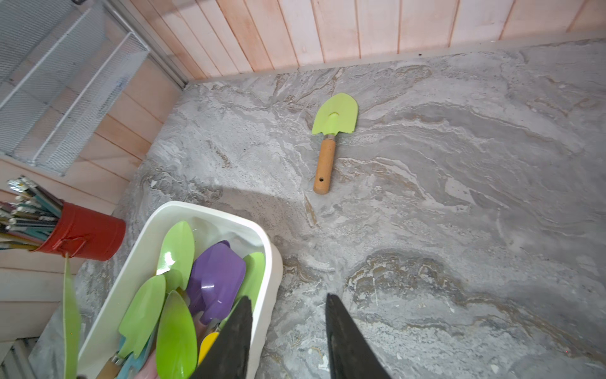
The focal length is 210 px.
The gap between the jaw tips and the shovel @ x=337, y=112 is about 31.8cm.
The wooden handle @ x=327, y=149 lies roughly 25.3cm from the fingertips.
